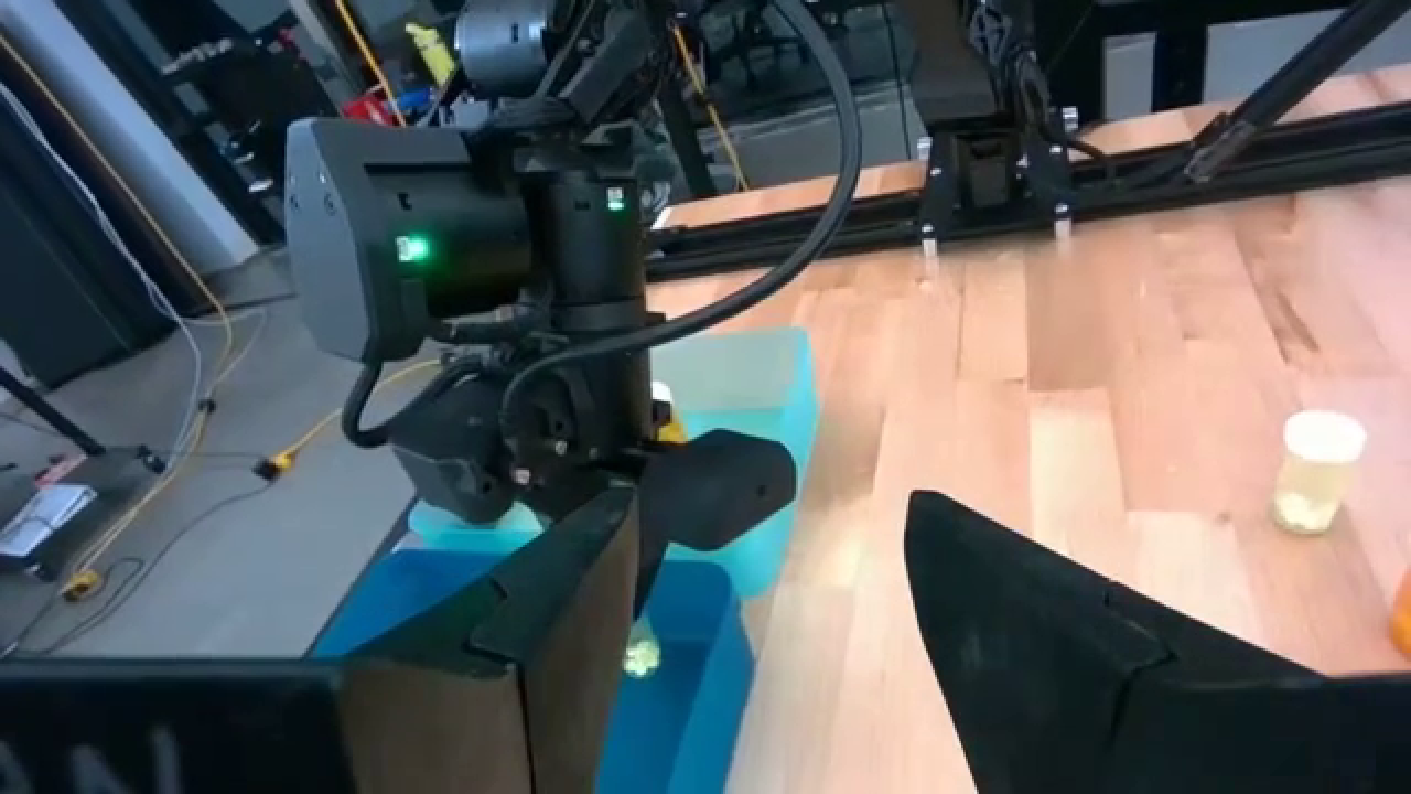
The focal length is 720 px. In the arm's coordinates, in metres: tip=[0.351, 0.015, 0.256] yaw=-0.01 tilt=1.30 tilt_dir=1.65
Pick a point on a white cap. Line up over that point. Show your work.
White cap: at (1326, 437)
Spot straight below the gripper: below the picture
Gap right in the picture ≈ 0.214 m
Gap up in the picture ≈ 0.168 m
Picture right, in the arm's axes = (cos(yaw), sin(yaw)) = (cos(-0.01), sin(-0.01)) = (1.000, -0.010)
Picture up, in the arm's axes = (-sin(yaw), cos(yaw)) = (0.010, 1.000)
Move = gap right × picture right + gap up × picture up = 0.214 × (1.000, -0.010) + 0.168 × (0.010, 1.000) = (0.216, 0.166) m
New position = tip + move = (0.351, 0.015) + (0.216, 0.166) = (0.567, 0.181) m
Distance to move = √(0.216² + 0.166²) = 0.272 m
Lined up before the move (within 0.02 m)? 0.272 ≥ 0.02, so no
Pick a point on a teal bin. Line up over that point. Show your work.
Teal bin: at (737, 376)
Spot straight below the gripper: below the picture
Gap right in the picture ≈ -0.059 m
Gap up in the picture ≈ 0.370 m
Picture right, in the arm's axes = (cos(yaw), sin(yaw)) = (cos(-0.01), sin(-0.01)) = (1.000, -0.010)
Picture up, in the arm's axes = (-sin(yaw), cos(yaw)) = (0.010, 1.000)
Move = gap right × picture right + gap up × picture up = -0.059 × (1.000, -0.010) + 0.370 × (0.010, 1.000) = (-0.055, 0.371) m
New position = tip + move = (0.351, 0.015) + (-0.055, 0.371) = (0.296, 0.386) m
Distance to move = √((-0.055)² + 0.371²) = 0.375 m
Lined up before the move (within 0.02 m)? 0.375 ≥ 0.02, so no
